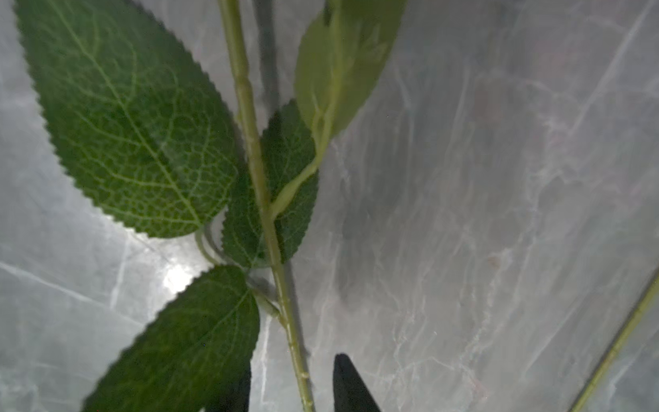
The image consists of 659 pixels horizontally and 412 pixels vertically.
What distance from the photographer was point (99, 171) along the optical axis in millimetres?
69

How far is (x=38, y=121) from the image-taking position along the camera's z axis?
6.8cm

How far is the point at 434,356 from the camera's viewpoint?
0.462ft

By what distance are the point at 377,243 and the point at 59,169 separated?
0.111 m

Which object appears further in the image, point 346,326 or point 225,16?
point 346,326

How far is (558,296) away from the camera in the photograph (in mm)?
149

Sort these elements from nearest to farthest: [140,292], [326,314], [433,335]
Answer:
[140,292], [326,314], [433,335]

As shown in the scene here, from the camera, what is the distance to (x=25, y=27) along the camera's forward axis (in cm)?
5.9

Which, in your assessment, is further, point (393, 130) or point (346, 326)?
point (346, 326)

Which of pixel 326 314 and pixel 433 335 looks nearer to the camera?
pixel 326 314

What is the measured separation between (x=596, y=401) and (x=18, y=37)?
1.080 ft

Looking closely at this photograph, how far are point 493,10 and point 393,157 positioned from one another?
51 mm

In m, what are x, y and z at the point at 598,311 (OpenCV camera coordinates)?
(0.143, 0.054, 0.161)

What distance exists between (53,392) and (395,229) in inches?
6.01

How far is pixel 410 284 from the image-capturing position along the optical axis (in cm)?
12.2

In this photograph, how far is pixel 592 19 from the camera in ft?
0.344

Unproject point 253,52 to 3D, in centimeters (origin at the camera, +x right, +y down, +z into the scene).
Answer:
(-2.3, -4.2, 7.8)

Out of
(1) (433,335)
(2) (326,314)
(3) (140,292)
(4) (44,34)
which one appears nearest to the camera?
(4) (44,34)

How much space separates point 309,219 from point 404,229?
0.040m

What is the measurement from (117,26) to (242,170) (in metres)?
0.046

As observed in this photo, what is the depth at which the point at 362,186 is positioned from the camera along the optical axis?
0.101 metres

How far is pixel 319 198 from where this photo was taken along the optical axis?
0.098 metres

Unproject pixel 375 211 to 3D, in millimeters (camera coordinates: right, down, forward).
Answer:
(17, 2, 106)
